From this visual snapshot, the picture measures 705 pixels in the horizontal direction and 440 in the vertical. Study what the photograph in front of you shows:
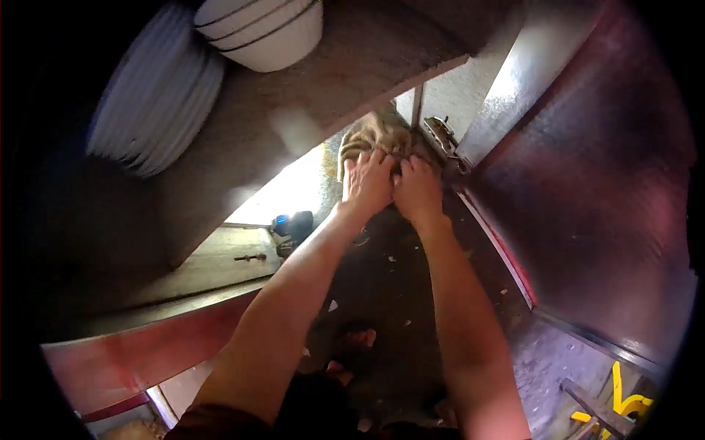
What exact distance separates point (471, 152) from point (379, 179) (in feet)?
0.537

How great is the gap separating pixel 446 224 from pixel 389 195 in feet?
0.379

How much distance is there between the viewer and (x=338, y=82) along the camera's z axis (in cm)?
16.9

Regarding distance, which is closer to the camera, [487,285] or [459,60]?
[459,60]

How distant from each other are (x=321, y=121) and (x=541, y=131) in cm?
20.6

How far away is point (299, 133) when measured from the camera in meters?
0.173

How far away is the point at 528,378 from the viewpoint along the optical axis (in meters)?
0.436

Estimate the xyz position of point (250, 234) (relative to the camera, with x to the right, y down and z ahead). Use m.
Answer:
(-0.217, 0.032, 0.404)

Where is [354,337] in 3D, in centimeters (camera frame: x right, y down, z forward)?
(-1.7, 31.3, 53.4)

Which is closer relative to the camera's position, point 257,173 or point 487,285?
point 257,173

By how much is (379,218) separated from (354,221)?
27.0 centimetres

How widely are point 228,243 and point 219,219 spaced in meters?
0.167

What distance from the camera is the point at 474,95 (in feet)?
0.698

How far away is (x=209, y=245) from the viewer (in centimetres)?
28.6

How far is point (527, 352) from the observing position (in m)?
0.461

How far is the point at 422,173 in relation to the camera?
38.7 cm

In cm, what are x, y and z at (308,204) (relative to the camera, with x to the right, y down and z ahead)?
(-12.2, -3.1, 51.5)

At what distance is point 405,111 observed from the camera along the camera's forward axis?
1.300 ft

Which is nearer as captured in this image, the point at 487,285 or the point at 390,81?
the point at 390,81

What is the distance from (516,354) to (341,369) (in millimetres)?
524

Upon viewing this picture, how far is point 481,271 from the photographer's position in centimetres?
53.4
